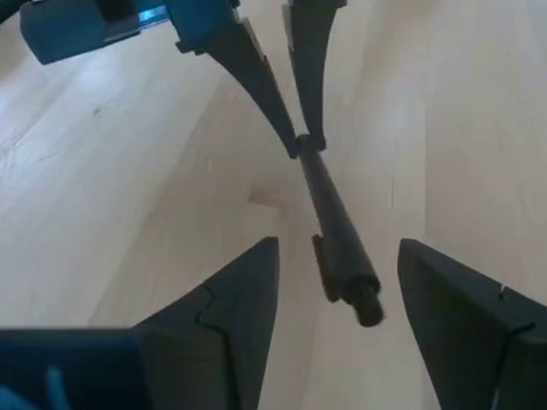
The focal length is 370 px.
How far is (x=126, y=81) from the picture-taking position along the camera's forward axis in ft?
0.867

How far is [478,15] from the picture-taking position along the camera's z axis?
32.1cm

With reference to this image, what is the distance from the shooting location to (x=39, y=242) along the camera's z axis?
188mm

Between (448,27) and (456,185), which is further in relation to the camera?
(448,27)

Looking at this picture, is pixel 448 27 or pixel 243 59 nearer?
pixel 243 59

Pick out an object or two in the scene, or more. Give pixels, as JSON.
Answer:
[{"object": "black pen", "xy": [323, 215]}]

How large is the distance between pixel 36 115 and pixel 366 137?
20.7 centimetres

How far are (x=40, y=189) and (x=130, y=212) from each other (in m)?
0.053

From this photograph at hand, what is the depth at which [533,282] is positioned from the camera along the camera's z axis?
0.552 ft

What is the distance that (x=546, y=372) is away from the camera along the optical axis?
1.93 inches

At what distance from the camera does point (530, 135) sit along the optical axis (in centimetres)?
22.8

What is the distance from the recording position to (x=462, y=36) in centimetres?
30.0

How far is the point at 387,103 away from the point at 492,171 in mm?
81

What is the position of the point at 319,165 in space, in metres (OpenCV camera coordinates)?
(0.022, -0.019, 0.176)

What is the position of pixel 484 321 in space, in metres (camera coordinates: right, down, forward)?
(0.038, 0.021, 0.063)

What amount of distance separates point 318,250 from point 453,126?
132 mm

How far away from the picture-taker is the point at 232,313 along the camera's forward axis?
6.6 centimetres

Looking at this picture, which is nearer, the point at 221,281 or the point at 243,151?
the point at 221,281
